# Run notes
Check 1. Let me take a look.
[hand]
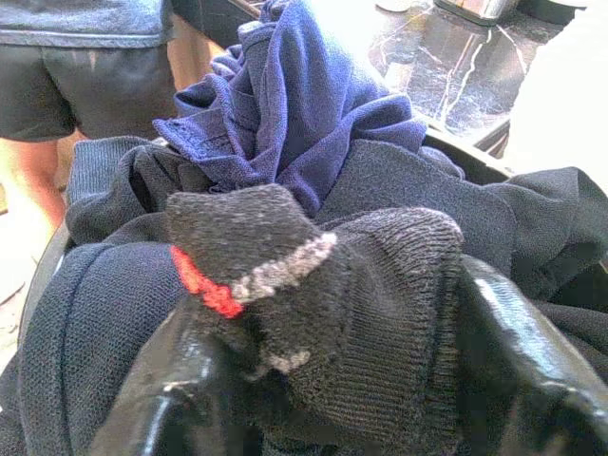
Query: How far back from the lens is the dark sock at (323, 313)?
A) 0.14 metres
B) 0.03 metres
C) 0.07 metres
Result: C
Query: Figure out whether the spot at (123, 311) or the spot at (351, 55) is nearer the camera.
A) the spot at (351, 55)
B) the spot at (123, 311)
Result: B
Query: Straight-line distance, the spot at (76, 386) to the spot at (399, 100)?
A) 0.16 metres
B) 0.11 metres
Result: A
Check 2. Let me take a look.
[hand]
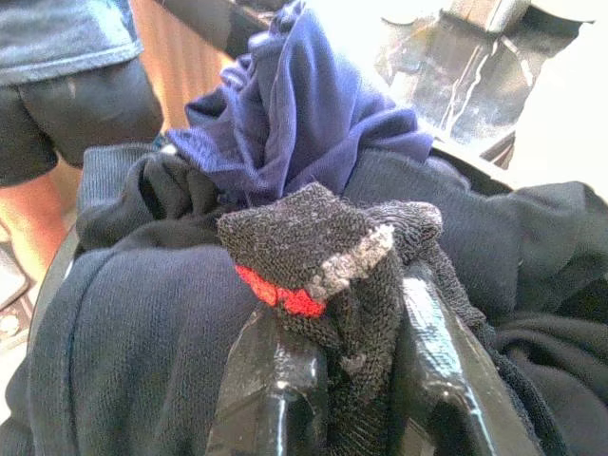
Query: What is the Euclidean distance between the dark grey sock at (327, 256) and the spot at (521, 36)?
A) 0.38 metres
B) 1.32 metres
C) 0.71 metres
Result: C
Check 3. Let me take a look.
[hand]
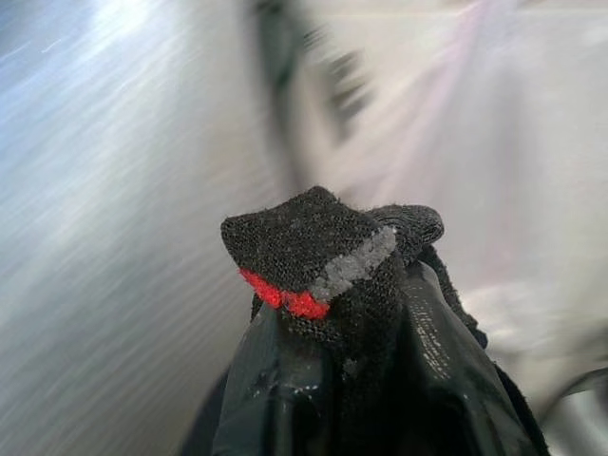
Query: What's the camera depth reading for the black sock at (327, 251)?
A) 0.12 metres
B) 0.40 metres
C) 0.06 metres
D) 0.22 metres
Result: C
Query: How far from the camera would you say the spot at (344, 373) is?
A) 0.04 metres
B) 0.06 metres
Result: B
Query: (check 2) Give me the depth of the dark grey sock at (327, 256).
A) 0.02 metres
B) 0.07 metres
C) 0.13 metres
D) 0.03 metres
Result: B
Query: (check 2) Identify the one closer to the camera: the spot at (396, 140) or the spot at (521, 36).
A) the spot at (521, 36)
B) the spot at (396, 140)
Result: B
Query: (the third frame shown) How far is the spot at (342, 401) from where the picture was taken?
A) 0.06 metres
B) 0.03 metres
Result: A
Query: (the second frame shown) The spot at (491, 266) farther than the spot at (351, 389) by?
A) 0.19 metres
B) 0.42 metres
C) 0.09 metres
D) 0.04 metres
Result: C
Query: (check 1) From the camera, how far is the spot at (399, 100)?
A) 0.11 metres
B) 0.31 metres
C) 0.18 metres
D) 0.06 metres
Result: C
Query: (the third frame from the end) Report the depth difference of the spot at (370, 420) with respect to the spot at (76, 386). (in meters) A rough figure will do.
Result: -0.02 metres.
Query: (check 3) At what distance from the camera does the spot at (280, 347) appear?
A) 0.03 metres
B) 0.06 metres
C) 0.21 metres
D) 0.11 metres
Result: B
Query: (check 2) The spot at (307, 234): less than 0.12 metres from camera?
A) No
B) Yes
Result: B
